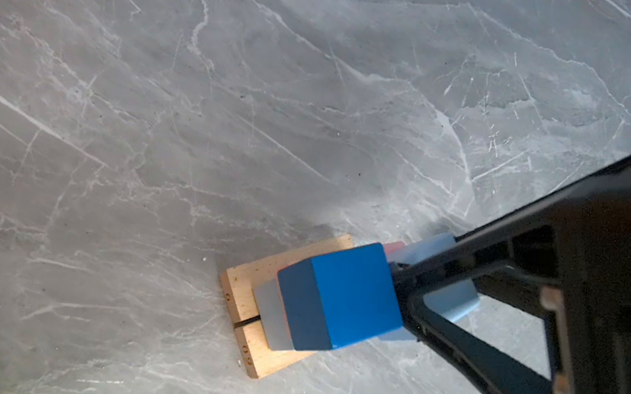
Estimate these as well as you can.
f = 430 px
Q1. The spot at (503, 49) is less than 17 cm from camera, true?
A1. No.

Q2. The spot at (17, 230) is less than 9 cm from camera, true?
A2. No.

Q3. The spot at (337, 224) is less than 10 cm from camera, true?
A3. No.

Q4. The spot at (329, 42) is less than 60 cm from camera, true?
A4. Yes.

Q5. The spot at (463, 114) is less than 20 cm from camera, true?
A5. No.

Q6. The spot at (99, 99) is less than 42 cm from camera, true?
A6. Yes.

